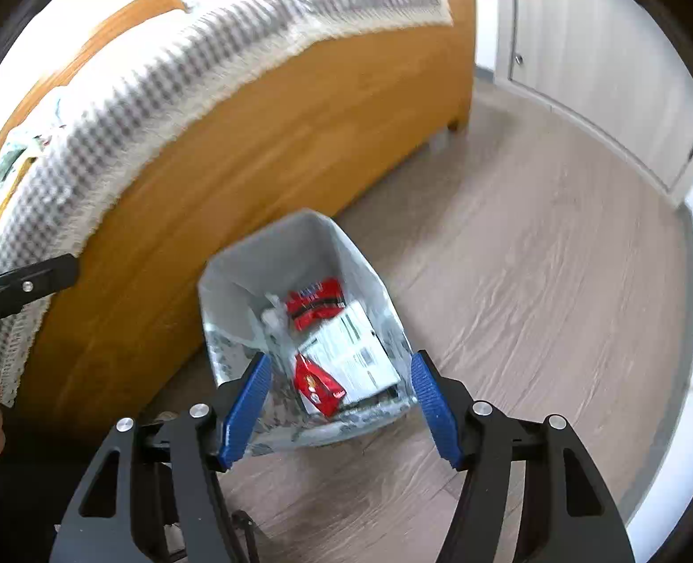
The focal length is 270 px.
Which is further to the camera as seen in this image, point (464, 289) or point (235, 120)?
point (464, 289)

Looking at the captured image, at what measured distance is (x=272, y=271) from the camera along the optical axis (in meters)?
0.417

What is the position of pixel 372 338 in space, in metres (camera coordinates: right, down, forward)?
(0.035, 0.077, 0.364)

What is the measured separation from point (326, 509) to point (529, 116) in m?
1.204

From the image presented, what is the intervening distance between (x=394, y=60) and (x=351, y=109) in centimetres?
12.3

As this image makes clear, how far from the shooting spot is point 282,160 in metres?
0.338

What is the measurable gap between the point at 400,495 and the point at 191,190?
20.55 inches

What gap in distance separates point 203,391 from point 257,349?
0.207m

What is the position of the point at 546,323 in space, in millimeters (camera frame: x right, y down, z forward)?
(370, 76, 404)

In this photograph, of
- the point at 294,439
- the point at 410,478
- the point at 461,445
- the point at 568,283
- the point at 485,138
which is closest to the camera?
the point at 461,445

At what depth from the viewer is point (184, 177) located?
0.818ft

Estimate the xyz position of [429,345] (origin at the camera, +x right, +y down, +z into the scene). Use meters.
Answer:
(0.138, 0.107, 0.436)

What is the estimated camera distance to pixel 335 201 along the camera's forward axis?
487mm

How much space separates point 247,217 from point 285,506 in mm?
482

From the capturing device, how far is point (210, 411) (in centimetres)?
6.6

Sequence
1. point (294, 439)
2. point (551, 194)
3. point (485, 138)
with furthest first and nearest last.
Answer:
point (485, 138), point (551, 194), point (294, 439)

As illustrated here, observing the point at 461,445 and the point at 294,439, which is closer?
the point at 461,445

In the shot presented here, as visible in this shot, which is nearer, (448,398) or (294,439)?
(448,398)

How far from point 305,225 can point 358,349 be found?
187 millimetres

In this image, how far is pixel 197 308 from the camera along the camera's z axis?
1.274ft

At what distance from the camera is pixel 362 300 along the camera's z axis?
366mm

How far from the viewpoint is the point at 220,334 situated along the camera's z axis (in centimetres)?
31.3

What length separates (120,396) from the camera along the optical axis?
0.338 metres
